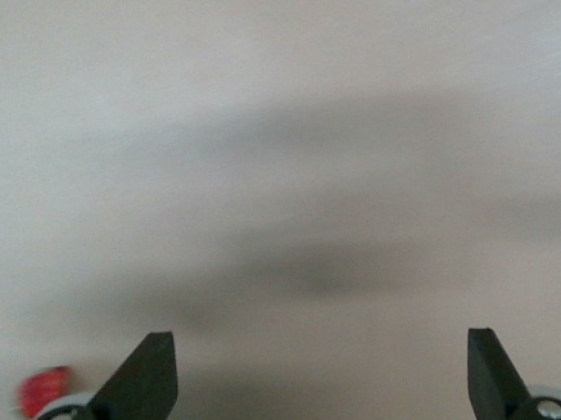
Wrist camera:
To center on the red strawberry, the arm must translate left.
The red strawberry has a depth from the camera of 37 cm.
